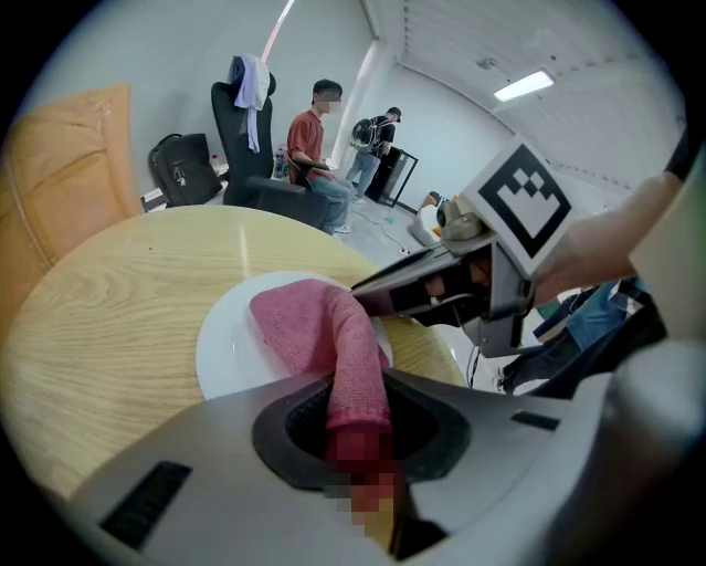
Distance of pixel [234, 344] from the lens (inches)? roughly 4.2 in
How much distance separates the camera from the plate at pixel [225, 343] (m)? roughly 0.103 m
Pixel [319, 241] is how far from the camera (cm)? roughly 24.9 cm
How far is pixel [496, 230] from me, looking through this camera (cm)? roughly 7.8 cm
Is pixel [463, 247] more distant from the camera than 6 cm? yes
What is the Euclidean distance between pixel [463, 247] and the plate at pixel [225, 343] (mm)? roughly 185 mm
